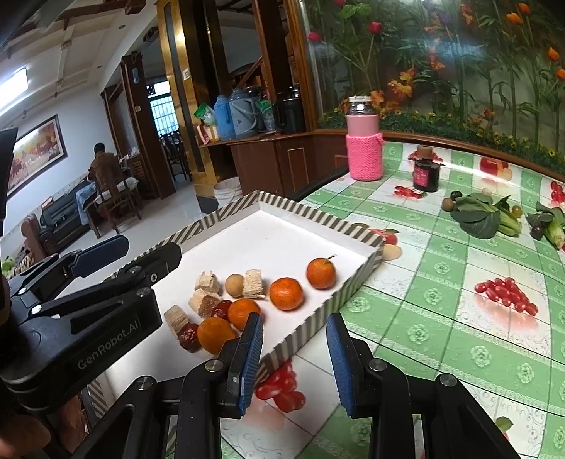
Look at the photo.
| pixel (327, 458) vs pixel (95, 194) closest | Pixel (327, 458) |
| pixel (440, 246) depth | 27 cm |
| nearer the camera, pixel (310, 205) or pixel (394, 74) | Pixel (310, 205) |
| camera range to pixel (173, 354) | 19 cm |
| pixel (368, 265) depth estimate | 23 cm |
